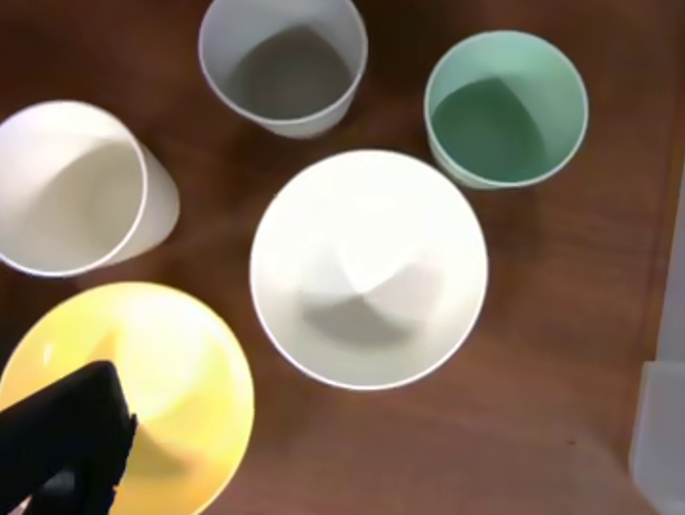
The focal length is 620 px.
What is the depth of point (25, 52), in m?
0.364
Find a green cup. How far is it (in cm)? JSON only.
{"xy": [505, 99], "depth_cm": 36.7}
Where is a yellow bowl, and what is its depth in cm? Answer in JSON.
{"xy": [137, 325], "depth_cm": 33.6}
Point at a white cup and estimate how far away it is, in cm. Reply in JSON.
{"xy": [71, 189], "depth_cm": 33.8}
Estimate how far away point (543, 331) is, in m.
0.361
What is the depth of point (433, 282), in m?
0.354
